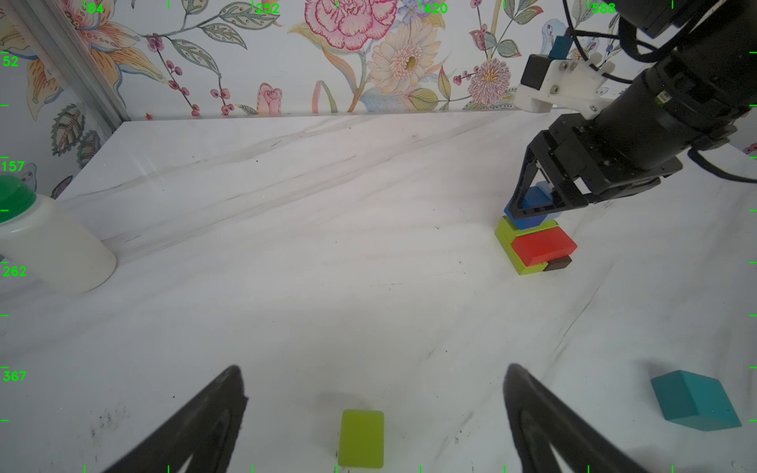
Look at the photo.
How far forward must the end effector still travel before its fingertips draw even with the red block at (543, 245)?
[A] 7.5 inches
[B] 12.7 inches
A

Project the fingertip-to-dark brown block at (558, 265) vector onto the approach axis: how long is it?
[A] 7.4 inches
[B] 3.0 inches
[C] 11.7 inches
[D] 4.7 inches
A

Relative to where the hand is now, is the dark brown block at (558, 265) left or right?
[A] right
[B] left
A

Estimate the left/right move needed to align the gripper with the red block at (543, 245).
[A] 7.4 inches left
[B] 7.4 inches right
B

